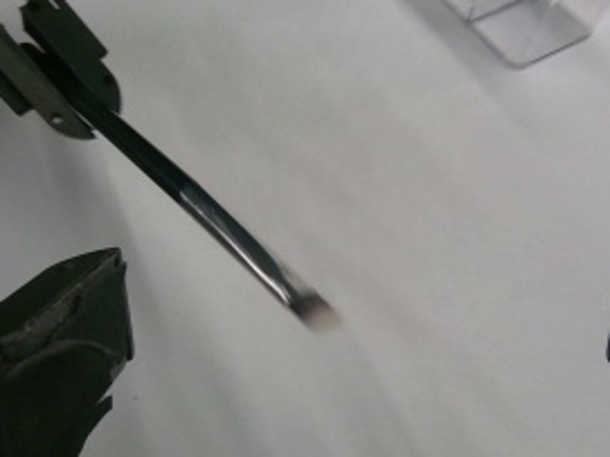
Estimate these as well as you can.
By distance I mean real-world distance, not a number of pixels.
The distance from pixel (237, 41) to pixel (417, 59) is 4.0 inches.
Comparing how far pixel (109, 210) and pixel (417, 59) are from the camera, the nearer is pixel (109, 210).
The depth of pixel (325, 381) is 7.6 inches.
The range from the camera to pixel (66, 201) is 9.4 inches.
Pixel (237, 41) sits 11.2 inches from the camera.
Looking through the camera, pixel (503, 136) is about 9.7 inches away.
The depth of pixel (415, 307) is 8.1 inches.
